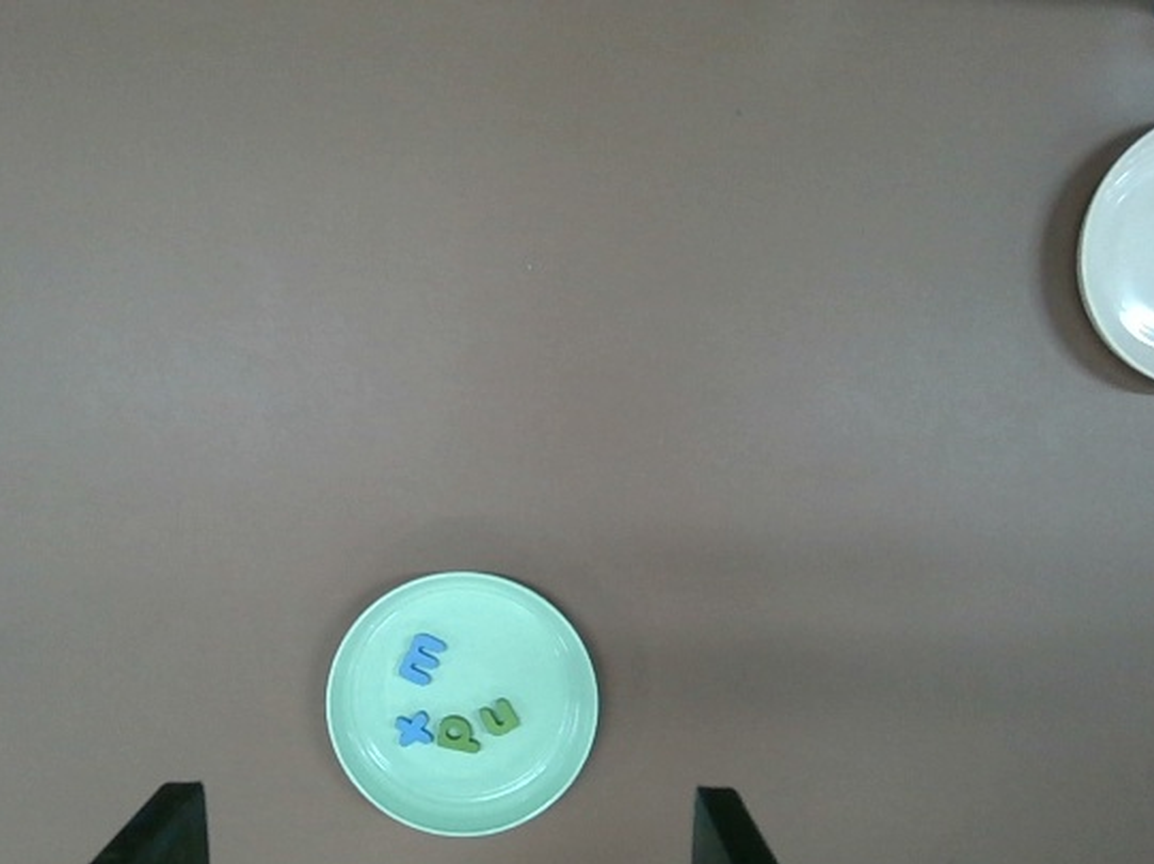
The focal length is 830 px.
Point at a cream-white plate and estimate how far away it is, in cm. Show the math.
Position in the image: (1135, 254)
Opposite edges: (1127, 150), (1127, 363)
Size in pixels = 363 − 150 = 213 px
True size ≈ 14.9 cm
Distance = focal length × true size ÷ size in pixels = 830 × 14.9 ÷ 213 = 58.1 cm
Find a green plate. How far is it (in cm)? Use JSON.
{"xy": [530, 777], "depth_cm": 62.7}
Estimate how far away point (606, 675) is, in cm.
63.1
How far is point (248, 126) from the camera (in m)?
0.593
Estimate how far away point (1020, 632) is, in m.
0.632
